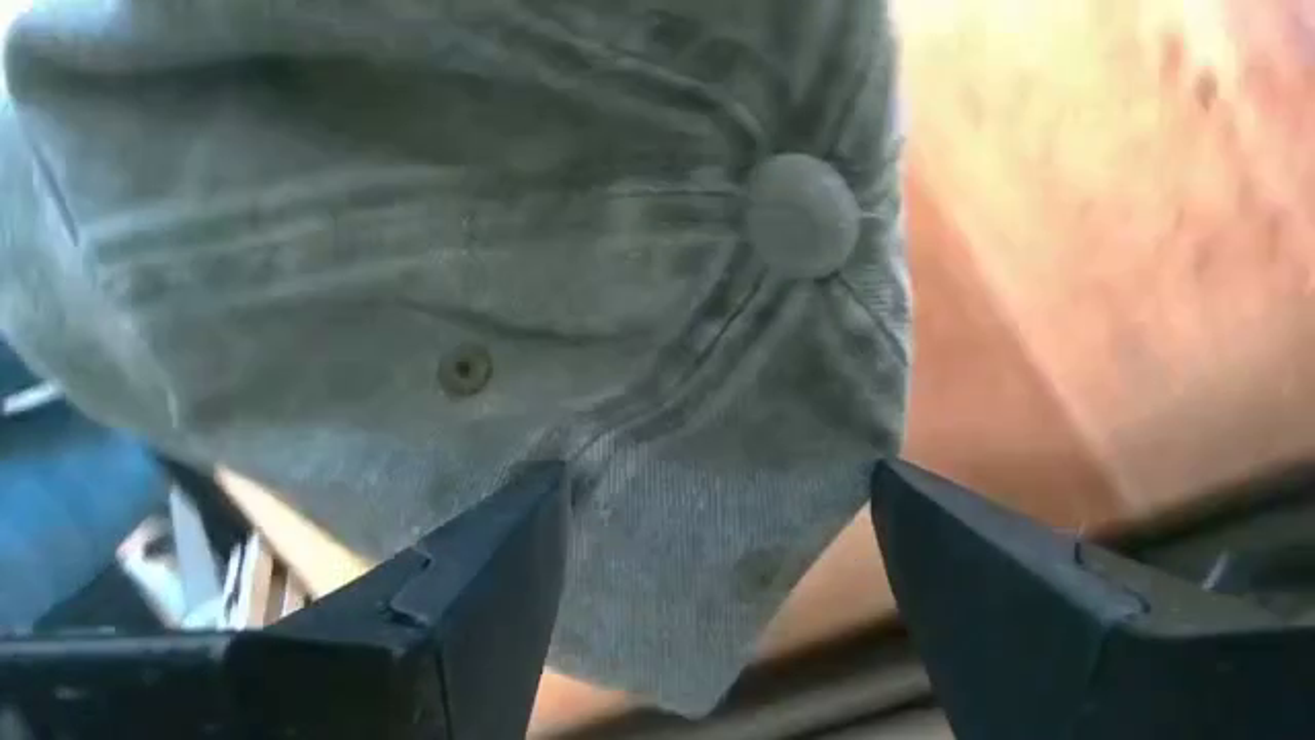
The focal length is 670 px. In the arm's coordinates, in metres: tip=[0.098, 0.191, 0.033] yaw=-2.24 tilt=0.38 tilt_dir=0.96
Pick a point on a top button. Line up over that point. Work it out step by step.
Top button: pixel (802, 212)
Going straight down, the gripper lands at: (729, 485)
Error right in the picture ~ 0.008 m
Error up in the picture ~ 0.043 m
Picture right, in the arm's axes = (cos(yaw), sin(yaw)) = (cos(-2.24), sin(-2.24)) = (-0.620, -0.784)
Picture up, in the arm's axes = (-sin(yaw), cos(yaw)) = (0.784, -0.620)
Move = error right * picture right + error up * picture up = 0.008 * (-0.620, -0.784) + 0.043 * (0.784, -0.620) = (0.029, -0.033) m
New position = tip + move = (0.098, 0.191) + (0.029, -0.033) = (0.127, 0.158) m
Distance to move = sqrt(0.029**2 + (-0.033)**2) = 0.044 m
Already lined up (within 0.02 m)? 0.044 >= 0.02, so no
